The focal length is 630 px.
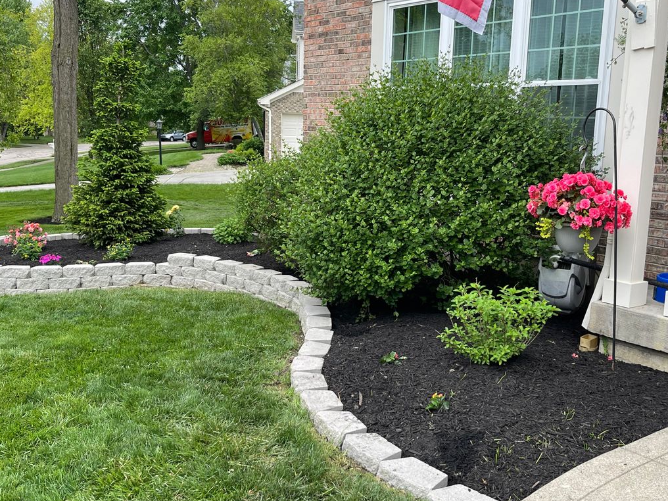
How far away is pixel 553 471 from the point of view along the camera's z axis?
2.83 m

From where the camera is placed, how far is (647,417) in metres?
3.25

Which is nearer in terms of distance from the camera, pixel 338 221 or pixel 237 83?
pixel 338 221

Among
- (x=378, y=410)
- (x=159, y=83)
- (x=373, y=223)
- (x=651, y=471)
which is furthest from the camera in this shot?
(x=159, y=83)

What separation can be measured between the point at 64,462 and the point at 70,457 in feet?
0.15

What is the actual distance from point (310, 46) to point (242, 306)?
3705mm

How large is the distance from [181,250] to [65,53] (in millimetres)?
4910

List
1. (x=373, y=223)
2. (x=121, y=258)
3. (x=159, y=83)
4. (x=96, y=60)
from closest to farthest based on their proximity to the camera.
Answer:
(x=373, y=223) < (x=121, y=258) < (x=96, y=60) < (x=159, y=83)

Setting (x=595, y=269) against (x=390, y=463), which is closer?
(x=390, y=463)

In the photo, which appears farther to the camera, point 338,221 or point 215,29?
point 215,29

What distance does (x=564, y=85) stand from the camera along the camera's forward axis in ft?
19.0

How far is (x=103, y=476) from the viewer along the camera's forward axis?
2840mm

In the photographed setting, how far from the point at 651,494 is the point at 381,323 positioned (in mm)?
2464

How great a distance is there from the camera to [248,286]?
21.3 feet

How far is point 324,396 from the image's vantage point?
3616mm

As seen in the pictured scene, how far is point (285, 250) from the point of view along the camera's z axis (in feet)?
18.7

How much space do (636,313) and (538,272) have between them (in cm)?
141

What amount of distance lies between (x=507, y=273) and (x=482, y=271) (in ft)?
0.78

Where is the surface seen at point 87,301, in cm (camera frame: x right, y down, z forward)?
(-240, 49, 609)

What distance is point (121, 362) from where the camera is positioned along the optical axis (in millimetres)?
4384

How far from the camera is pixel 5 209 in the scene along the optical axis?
44.2ft

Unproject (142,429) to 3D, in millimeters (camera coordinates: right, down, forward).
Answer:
(-1002, 933, 3282)

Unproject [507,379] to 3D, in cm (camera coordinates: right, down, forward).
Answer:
(99, 74, 366)
